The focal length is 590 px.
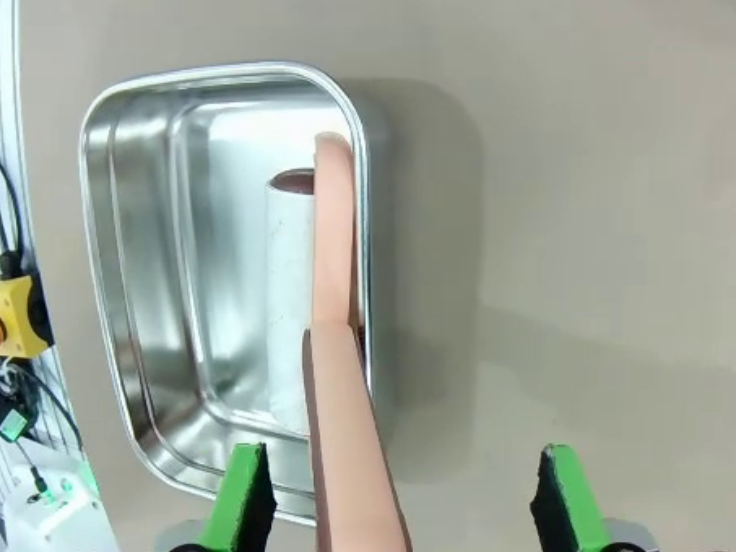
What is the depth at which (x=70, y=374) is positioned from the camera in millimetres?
353

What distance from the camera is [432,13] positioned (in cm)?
21.2

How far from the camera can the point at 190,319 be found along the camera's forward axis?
0.289 m

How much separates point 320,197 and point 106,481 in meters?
0.308

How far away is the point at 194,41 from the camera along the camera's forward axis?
25.1 centimetres

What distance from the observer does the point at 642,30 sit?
0.608 ft

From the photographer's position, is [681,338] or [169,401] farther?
[169,401]

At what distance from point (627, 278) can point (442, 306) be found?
77mm

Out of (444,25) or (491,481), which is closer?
(444,25)

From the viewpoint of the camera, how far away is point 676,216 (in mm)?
200

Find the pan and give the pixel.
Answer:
[140, 247]

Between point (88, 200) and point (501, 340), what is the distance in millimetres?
183

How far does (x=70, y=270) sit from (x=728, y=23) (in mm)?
354

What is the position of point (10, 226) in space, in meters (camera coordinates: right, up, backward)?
(-0.382, 0.059, -0.548)

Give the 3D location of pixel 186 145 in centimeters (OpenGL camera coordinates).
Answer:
(-8.6, 6.2, -26.5)

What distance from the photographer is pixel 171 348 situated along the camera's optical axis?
283 mm

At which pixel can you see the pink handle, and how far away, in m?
(350,473), 0.123 m

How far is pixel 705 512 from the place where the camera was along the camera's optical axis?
227 millimetres
